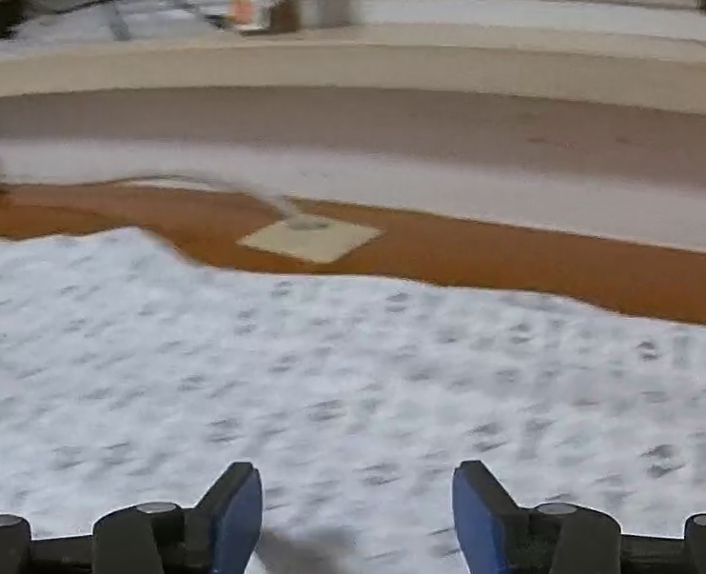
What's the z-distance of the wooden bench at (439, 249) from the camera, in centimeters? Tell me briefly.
In this image, the depth of the wooden bench at (439, 249) is roughly 39.0 centimeters.

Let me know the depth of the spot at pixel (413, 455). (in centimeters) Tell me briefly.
The spot at pixel (413, 455) appears at a camera distance of 21.5 centimeters.

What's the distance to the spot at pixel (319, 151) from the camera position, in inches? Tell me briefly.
The spot at pixel (319, 151) sits 18.1 inches from the camera.

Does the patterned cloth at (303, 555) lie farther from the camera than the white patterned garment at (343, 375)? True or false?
False

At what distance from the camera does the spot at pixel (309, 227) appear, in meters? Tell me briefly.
The spot at pixel (309, 227) has a depth from the camera of 0.425 meters.

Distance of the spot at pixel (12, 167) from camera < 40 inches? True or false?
True

